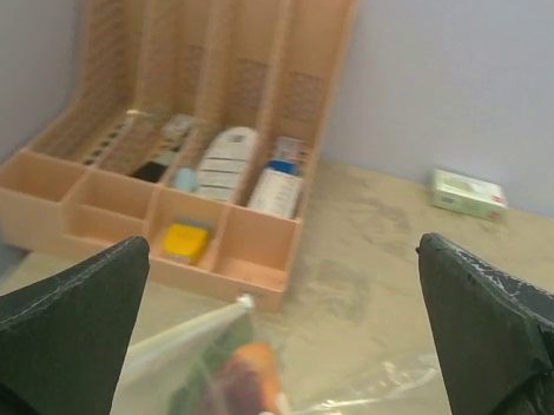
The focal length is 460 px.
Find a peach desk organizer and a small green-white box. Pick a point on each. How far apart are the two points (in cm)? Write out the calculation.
Peach desk organizer: pixel (224, 40), depth ≈ 63.4 cm
Small green-white box: pixel (460, 193), depth ≈ 70.3 cm
Gap in the image plane ≈ 41.1 cm
Depth gap = 70.3 − 63.4 = 6.9 cm
Total distance = √(gap in the image plane² + depth gap²) = √(41.1² + 6.9²) = 41.7 cm
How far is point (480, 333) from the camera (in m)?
0.099
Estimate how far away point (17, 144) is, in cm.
51.6
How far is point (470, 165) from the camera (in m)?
0.737
